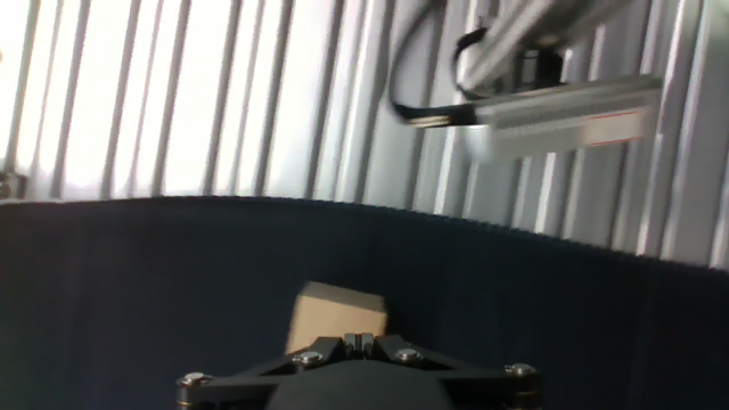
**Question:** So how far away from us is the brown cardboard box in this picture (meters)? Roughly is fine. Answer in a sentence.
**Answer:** The depth of the brown cardboard box is 0.35 m.

